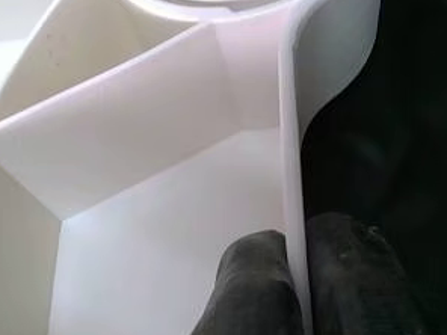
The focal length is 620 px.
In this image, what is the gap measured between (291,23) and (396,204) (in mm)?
57

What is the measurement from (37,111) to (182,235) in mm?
43

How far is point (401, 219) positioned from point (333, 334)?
0.086 metres

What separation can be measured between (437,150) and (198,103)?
62 mm

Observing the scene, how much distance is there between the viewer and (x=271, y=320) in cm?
6.3

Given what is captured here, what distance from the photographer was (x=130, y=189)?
0.152 metres

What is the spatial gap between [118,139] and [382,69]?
7.7 centimetres

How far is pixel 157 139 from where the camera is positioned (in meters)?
0.143

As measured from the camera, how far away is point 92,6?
15.3 centimetres

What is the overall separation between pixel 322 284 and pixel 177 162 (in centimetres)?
8.3

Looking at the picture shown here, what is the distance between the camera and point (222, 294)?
0.071 meters

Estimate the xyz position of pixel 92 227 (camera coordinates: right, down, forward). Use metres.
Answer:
(-0.032, 0.015, 0.149)

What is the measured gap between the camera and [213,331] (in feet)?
0.214

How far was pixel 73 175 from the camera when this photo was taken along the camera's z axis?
143 millimetres

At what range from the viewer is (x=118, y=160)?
144mm

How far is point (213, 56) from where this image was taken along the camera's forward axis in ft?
0.417

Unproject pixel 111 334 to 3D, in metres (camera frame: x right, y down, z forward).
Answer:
(-0.025, 0.037, 0.133)

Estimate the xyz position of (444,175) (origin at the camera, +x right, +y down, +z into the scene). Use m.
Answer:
(0.054, 0.002, 0.147)
